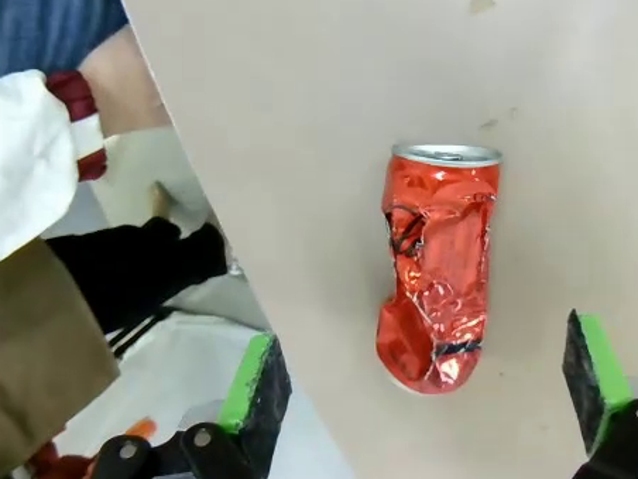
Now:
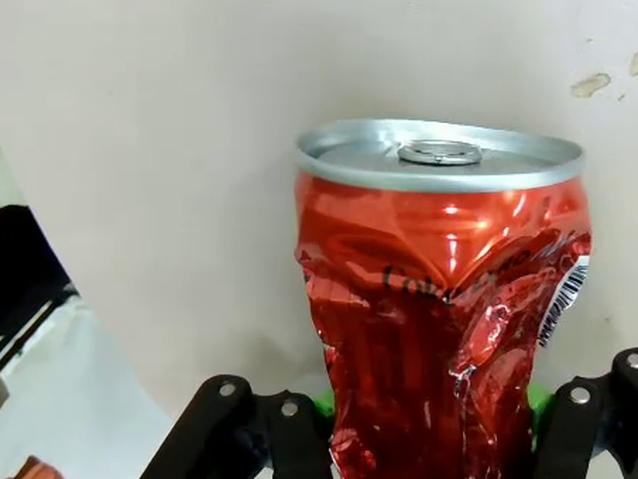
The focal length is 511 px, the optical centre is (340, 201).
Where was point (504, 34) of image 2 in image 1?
[443, 103]
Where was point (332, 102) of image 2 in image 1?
[365, 137]
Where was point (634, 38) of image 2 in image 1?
[511, 100]
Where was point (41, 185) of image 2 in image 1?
[215, 177]
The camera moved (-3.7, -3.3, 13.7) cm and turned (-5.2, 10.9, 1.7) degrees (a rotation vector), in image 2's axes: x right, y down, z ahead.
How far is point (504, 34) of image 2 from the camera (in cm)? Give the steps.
In image 1: (443, 103)
Lens distortion: too large to triangulate
Depth ≈ 11.2 cm
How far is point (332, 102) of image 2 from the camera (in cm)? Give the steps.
In image 1: (365, 137)
Lens distortion: small
Corrected for the turn = (365, 137) rotated by (5.2, -10.9, -1.7) degrees = (264, 89)
Disparity in x = 264 - 332 = -68 px
Pixels from centre = 264 - 340 = -76 px
Depth = (focal length * move right - pixels from centre * move ahead) / disparity = (511 * (-3.7) - (-76) * 13.7) / (-68) = (-1890.7 - (-1041.2)) / (-68) = -849.5 / (-68) = 12.5 cm
